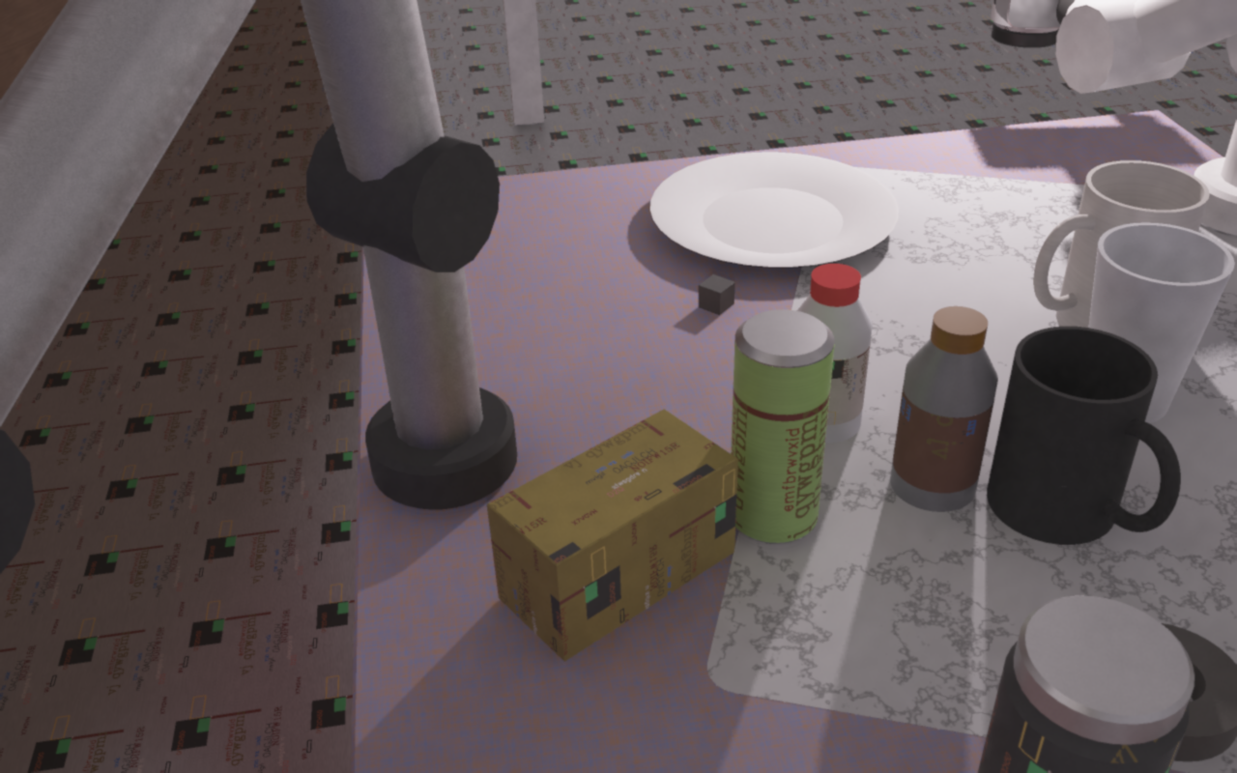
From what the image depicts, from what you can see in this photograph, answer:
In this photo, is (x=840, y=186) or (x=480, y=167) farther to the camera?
(x=840, y=186)

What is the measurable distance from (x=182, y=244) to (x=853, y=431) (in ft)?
8.411

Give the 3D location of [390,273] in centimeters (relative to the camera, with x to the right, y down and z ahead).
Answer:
(-12.5, -6.2, 63.9)

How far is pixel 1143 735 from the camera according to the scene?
15.83 inches

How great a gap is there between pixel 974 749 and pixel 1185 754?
97mm

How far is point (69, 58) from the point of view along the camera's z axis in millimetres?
410

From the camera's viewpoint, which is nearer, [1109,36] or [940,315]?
[940,315]

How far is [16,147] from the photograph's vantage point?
395mm

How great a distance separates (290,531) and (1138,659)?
6.042ft

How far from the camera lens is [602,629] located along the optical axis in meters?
0.626

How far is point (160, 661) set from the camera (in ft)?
6.060

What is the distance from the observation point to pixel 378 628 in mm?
640

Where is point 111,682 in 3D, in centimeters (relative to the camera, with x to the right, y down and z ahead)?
(-78.8, 46.1, 181.5)

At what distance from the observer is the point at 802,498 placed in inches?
26.06

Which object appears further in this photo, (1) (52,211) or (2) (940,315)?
(2) (940,315)

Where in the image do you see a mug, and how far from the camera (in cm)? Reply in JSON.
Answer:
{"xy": [1077, 440], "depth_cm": 63.3}

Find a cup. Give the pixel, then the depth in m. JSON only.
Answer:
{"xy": [1158, 303], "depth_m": 0.701}

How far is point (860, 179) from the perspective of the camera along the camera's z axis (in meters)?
1.030

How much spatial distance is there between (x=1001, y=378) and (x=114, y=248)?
266.3 cm
